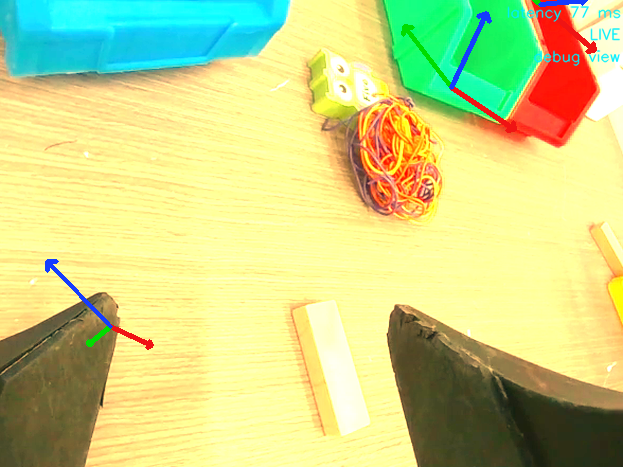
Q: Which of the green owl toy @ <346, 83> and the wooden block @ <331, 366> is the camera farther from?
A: the green owl toy
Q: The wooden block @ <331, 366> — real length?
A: 74 mm
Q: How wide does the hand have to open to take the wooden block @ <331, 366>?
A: 28 mm
